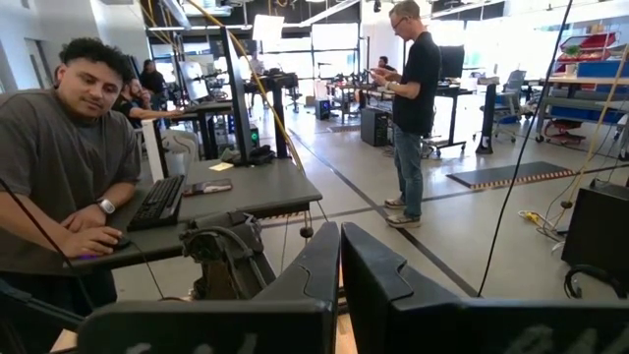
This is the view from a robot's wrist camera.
### Looking at this photo, what's the depth of pixel column 332, row 270? (Unit: m) Format: JSON
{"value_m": 0.07}

### Which one's further back, pixel column 205, row 289 or pixel column 574, row 168? Format: JSON
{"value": "pixel column 574, row 168"}

### As seen in the photo, which lies farther from the camera: pixel column 137, row 152 or pixel column 475, row 203? Format: JSON
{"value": "pixel column 475, row 203"}

